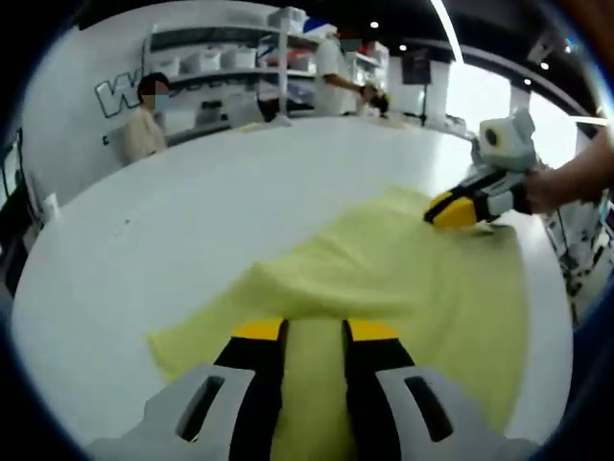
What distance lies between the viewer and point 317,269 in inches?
6.43

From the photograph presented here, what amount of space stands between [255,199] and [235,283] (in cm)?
14.9

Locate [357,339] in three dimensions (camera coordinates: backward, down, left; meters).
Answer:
(-0.086, 0.052, -0.022)

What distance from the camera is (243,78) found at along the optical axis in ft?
6.80

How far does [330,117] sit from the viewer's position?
1.17 meters

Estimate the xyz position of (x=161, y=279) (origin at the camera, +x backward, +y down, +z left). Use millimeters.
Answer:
(-148, 46, 140)

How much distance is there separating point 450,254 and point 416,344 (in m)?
0.11

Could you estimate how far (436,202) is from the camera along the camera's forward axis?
20.9 cm

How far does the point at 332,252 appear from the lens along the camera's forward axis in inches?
7.13

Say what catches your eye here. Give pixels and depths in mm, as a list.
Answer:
- garment [384,278]: 156 mm

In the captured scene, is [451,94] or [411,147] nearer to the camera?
[411,147]

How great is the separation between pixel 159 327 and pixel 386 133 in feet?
3.15

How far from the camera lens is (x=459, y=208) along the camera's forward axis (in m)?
0.17

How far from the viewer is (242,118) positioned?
140.4 centimetres

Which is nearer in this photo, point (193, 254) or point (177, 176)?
point (193, 254)

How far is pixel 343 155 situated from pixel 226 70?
1.92 m

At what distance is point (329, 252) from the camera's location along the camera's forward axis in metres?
0.18

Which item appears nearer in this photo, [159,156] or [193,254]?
[193,254]
